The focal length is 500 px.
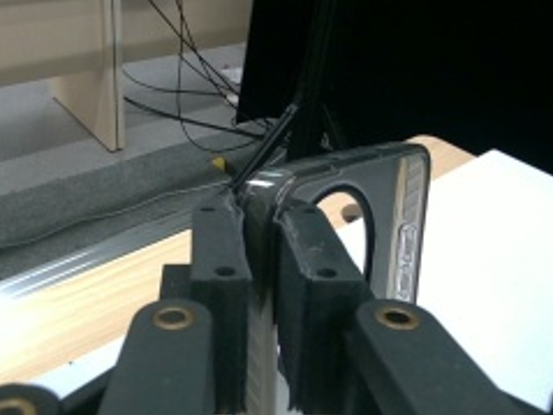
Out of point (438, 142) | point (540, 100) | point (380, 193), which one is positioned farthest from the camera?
point (540, 100)

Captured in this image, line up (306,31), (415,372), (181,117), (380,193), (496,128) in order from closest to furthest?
(415,372), (380,193), (496,128), (306,31), (181,117)

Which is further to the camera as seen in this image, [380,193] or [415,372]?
[380,193]

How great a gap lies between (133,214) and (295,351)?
5.027 ft

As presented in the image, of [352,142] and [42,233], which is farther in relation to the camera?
[352,142]

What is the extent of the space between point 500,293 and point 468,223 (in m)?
0.099

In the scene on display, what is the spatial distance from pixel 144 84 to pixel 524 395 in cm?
214.7

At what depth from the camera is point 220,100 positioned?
223.4cm

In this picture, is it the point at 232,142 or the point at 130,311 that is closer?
the point at 130,311

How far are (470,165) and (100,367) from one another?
508mm

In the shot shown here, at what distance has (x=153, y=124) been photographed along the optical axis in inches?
78.97

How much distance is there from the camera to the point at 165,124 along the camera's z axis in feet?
6.622

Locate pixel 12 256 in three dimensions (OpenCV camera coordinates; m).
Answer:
(-0.740, 0.137, 1.327)

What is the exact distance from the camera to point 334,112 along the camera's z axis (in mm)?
1614

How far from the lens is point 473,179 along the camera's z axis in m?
0.636

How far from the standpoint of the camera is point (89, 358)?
352 mm

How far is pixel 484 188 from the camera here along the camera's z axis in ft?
2.033

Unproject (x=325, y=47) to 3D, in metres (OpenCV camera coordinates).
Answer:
(0.136, -0.466, 1.492)

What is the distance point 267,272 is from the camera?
10.6cm

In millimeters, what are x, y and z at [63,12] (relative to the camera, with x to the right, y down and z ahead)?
(-632, -578, 1416)

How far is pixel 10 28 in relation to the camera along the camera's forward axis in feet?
4.409

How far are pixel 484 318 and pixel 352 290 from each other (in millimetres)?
413

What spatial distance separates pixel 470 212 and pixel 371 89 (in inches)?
38.45
